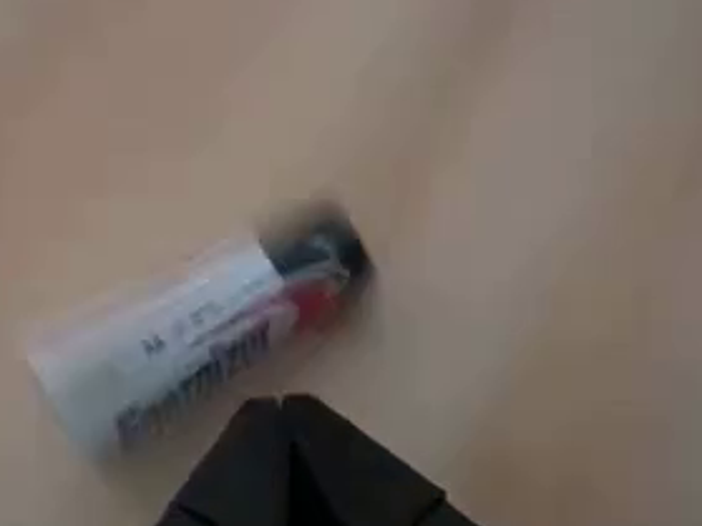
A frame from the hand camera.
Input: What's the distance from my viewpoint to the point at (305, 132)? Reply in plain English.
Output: The point at (305, 132) sits about 143mm away.
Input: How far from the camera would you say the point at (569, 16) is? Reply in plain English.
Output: I'd say 154mm.
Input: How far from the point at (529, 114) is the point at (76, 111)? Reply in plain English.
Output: About 80mm, straight-line.
